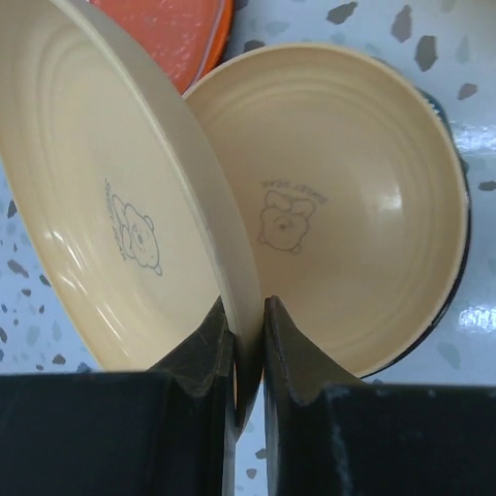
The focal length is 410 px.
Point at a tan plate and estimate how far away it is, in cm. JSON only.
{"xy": [339, 159], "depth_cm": 23.1}
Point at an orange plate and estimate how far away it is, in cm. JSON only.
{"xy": [182, 33], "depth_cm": 28.2}
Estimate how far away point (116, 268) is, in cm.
21.7
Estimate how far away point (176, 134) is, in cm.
9.4
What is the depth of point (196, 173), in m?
0.10
